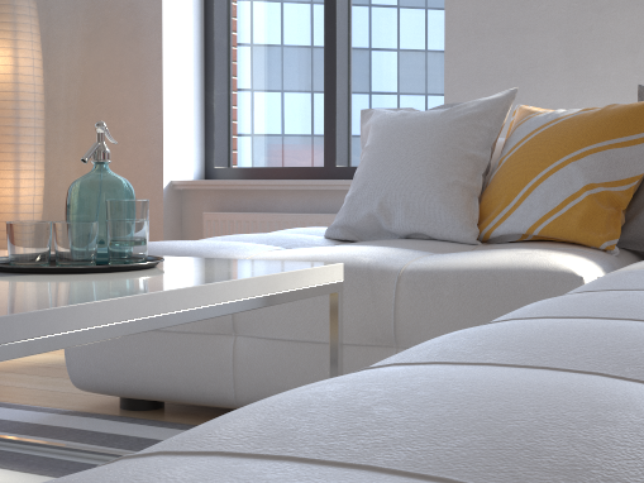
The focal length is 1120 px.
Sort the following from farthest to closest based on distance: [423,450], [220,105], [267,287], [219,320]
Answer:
[220,105], [219,320], [267,287], [423,450]

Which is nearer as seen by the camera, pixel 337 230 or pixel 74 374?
pixel 74 374

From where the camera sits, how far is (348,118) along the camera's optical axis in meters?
5.02

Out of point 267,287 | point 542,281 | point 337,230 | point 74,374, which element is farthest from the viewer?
point 337,230

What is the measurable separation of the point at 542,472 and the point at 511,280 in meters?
1.70

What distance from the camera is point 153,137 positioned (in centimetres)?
493

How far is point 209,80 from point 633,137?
105 inches

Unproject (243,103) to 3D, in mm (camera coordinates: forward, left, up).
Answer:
(5252, 369, 651)

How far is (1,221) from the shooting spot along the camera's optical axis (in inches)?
183

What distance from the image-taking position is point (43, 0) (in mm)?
5149

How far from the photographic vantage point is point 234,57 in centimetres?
526

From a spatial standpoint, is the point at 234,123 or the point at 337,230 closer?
the point at 337,230

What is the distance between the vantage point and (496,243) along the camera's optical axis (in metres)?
3.03

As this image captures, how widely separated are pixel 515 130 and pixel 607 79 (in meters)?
1.08

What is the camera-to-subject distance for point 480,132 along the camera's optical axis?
3141 millimetres

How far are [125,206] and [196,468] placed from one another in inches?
51.0

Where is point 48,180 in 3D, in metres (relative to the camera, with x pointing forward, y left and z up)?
(5.20, 1.28, 0.29)

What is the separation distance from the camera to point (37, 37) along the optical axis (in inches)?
186

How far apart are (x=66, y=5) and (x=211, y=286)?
3.75 m

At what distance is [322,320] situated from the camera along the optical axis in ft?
8.34

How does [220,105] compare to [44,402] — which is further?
[220,105]

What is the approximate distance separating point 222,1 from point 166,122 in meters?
0.70

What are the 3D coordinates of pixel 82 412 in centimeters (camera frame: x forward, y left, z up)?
(284, 61, -43)
